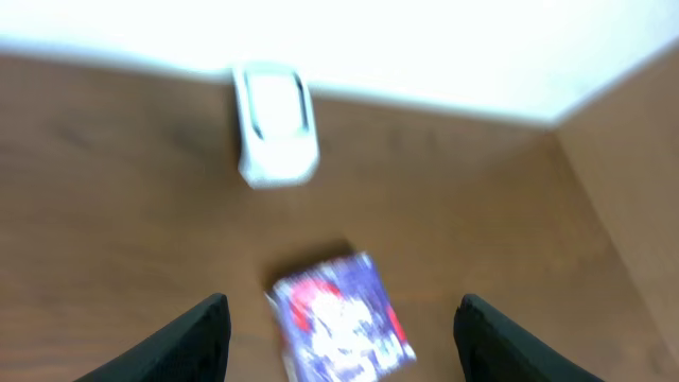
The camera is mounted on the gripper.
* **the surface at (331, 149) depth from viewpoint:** 20.5 inches.
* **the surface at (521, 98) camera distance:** 28.1 inches.
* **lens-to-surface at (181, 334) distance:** 2.8 inches.
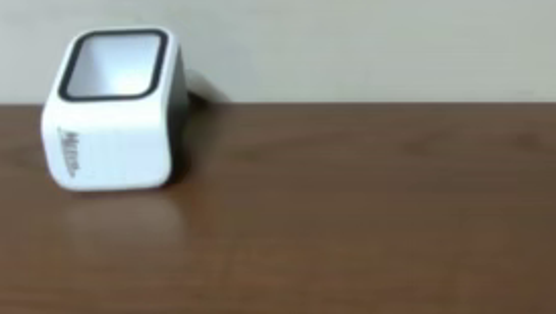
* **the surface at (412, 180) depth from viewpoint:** 18.8 inches.
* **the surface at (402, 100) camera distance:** 23.9 inches.
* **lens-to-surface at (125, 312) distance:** 14.9 inches.
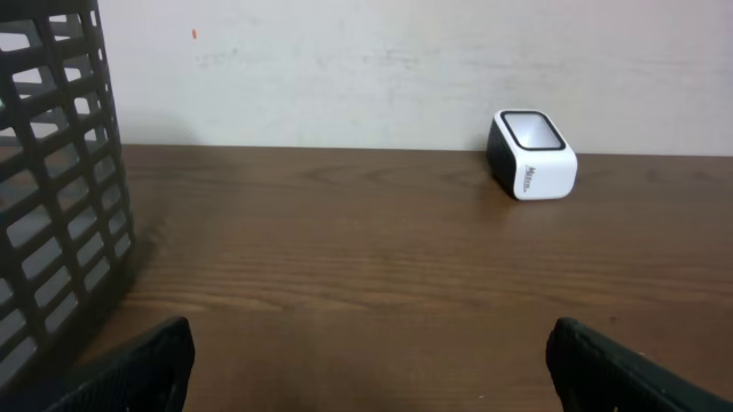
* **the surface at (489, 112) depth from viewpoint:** 23.7 inches.
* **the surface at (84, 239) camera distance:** 10.0 inches.
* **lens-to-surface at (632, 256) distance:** 15.8 inches.
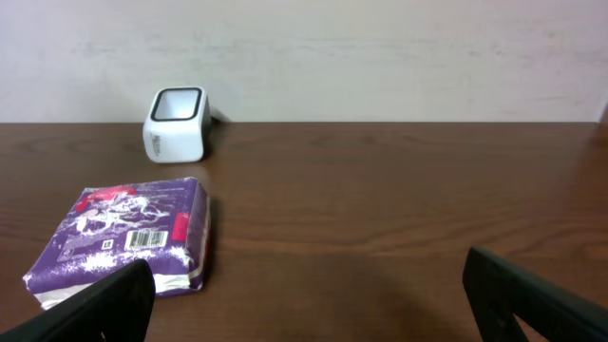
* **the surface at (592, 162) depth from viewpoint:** 18.1 inches.
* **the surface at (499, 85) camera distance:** 22.0 inches.
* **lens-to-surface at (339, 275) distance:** 11.5 inches.
